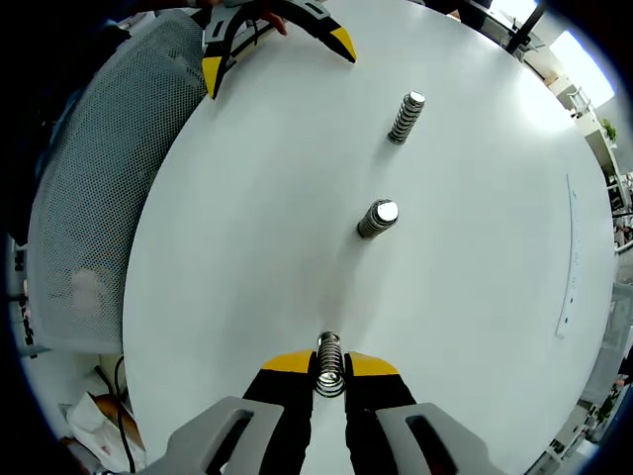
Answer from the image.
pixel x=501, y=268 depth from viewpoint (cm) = 15.3
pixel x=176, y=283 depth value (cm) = 15.3
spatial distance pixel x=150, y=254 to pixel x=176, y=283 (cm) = 4.6
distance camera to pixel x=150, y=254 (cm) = 15.4
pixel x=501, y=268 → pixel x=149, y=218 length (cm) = 35.6
